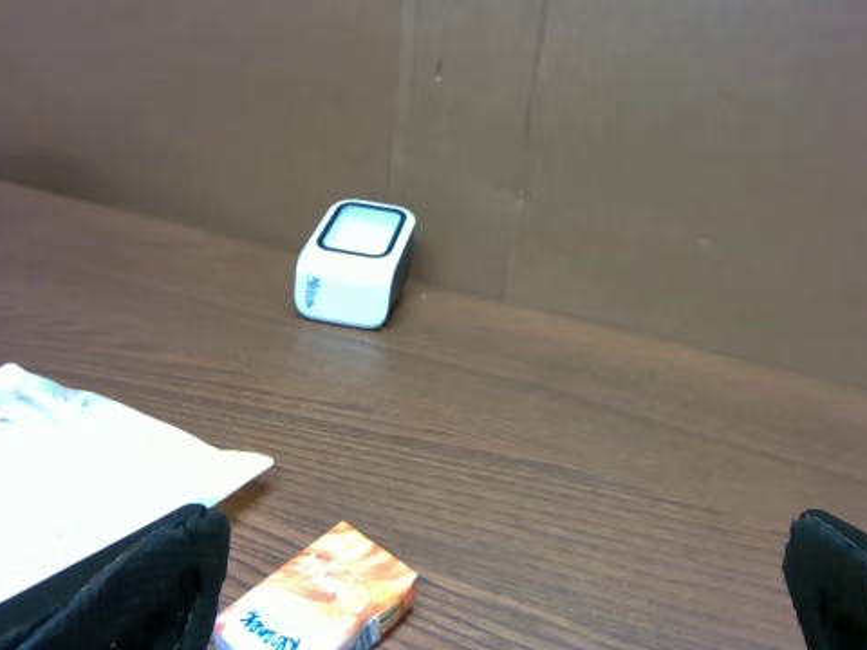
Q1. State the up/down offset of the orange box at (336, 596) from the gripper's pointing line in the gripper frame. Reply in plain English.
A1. 14.6 cm down relative to the gripper axis.

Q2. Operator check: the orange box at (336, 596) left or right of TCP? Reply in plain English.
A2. Confirmed: left.

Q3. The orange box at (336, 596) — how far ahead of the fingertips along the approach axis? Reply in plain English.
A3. 11.2 cm ahead.

